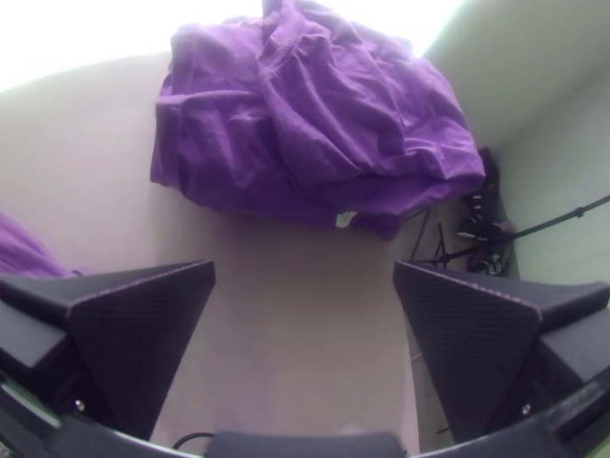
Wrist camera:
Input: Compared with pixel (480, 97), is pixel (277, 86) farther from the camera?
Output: Nope
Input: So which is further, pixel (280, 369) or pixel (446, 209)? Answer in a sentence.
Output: Pixel (446, 209) sits farther back.
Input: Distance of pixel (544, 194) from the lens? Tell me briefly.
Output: 46 inches, roughly.
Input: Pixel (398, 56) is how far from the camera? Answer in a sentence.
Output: It's about 11 inches away.
